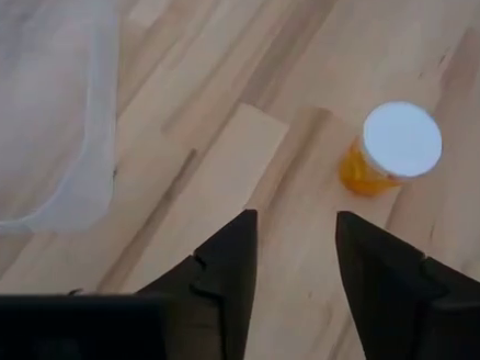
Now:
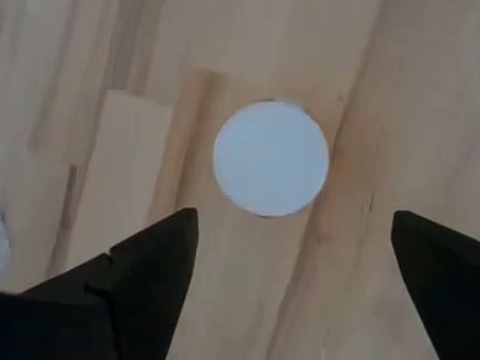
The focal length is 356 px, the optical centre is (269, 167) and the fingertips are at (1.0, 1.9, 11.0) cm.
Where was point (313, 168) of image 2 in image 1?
[432, 151]
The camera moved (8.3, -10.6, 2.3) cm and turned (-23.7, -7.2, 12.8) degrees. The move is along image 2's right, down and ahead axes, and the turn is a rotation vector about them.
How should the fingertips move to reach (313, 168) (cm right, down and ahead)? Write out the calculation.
Same point in image 1: (432, 151)
Lens distortion: small
With the camera's turn undone = (432, 151) rotated by (23.7, 7.2, -12.8) degrees = (491, -68)
Disparity in y = -68 - 168 = -236 px
Pixels from centre = -68 - 167 = -235 px
Depth = (focal length × move down - pixels from centre × move ahead) / disparity = (356 × (-10.6) - (-235) × 2.3) / (-236) = (-3773.6 - (-540.5)) / (-236) = -3233.1 / (-236) = 13.7 cm
Right of the camera = (x - centre x) × depth / focal length = (313 - 269) × 13.7 / 356 = 1.7 cm
Down from the camera = (y - centre y) × depth / focal length = (168 - 167) × 13.7 / 356 = 0.0 cm
Offset = (right, down, depth) - fingertips = (1.7, 0.0, 13.7) - (1.0, 1.9, 11.0) = (0.7, -1.9, 2.7) cm
Would closing now pinch that exact spot? no
